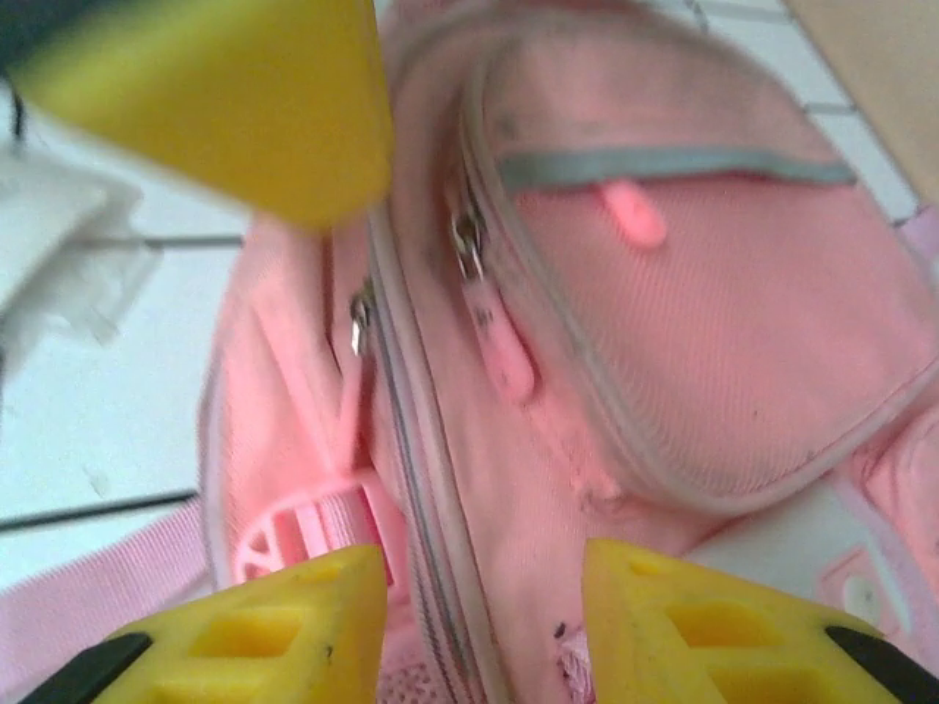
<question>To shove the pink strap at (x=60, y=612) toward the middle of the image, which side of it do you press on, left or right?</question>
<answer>left</answer>
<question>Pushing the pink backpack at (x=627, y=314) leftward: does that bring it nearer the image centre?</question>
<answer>yes</answer>
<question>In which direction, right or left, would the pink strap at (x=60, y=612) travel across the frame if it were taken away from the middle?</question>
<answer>left</answer>
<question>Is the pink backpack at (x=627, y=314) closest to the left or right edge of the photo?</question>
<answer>right</answer>
